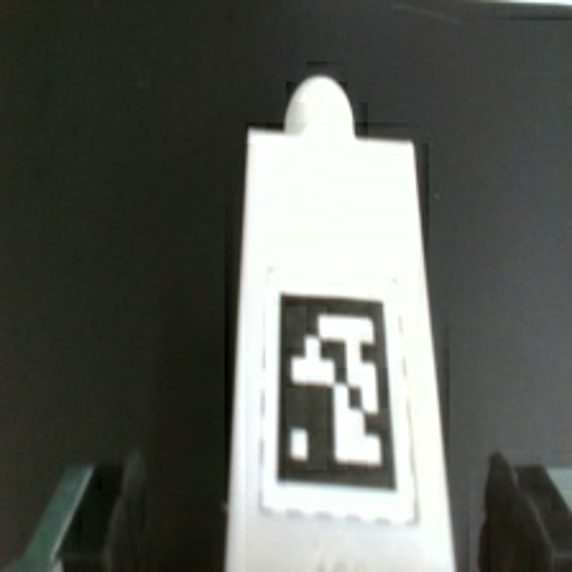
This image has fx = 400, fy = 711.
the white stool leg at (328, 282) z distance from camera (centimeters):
8
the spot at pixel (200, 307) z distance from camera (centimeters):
11
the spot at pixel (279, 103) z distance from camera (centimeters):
13
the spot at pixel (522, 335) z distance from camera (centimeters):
11
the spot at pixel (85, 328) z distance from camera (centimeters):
11
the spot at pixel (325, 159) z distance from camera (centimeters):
8
